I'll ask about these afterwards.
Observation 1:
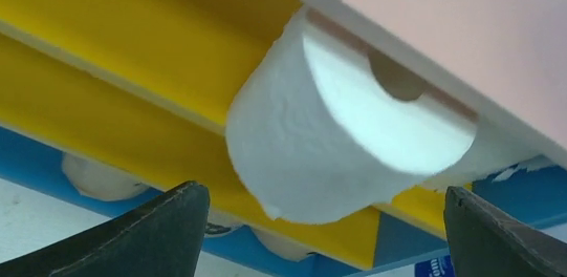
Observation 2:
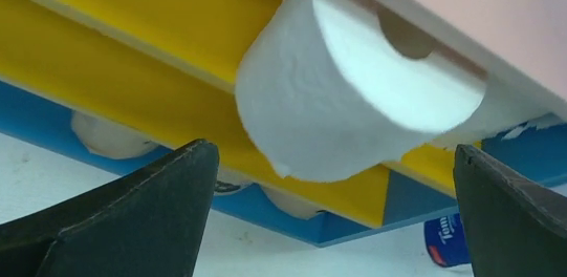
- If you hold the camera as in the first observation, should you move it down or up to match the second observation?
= down
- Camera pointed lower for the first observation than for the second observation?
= no
